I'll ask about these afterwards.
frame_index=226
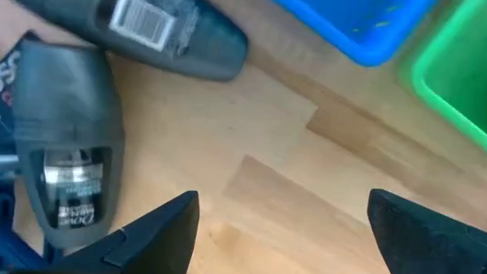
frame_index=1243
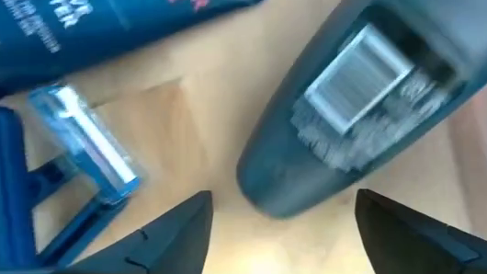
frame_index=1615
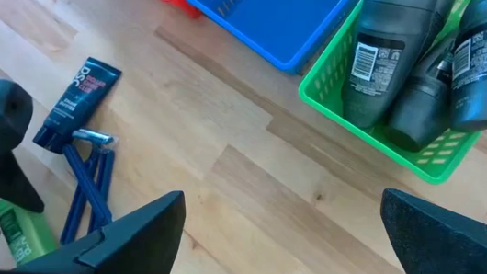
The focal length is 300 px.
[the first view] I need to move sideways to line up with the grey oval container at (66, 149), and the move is 9.9 cm left.
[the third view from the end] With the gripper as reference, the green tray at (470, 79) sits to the right.
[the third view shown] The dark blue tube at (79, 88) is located 28.7 cm from the end effector's fingertips.
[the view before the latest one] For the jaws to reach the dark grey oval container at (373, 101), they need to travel 1.7 cm right, 4.2 cm up and 2.1 cm back.
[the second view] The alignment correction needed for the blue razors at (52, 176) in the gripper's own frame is 8.3 cm left and 1.4 cm up.
